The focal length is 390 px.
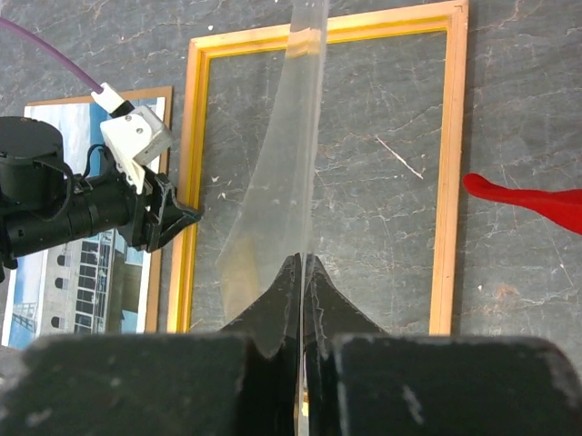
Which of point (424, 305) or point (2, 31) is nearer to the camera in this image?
point (424, 305)

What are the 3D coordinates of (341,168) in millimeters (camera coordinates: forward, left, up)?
(437, -57, 55)

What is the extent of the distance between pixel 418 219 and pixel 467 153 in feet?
0.264

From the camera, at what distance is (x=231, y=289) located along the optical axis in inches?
19.31

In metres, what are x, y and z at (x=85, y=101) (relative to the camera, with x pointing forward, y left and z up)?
(0.612, 0.313, 0.179)

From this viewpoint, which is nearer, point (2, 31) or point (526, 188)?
point (526, 188)

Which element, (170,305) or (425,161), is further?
(170,305)

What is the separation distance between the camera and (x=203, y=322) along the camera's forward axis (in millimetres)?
502

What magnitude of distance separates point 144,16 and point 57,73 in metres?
0.188

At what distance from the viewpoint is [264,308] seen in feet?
0.304

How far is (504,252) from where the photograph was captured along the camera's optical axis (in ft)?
1.195

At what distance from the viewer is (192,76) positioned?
51.3cm

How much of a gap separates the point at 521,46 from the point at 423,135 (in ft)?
0.399

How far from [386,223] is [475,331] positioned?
0.445ft

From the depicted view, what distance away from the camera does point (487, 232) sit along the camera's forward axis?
1.218ft

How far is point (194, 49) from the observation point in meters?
0.515

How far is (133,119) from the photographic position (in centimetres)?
36.1
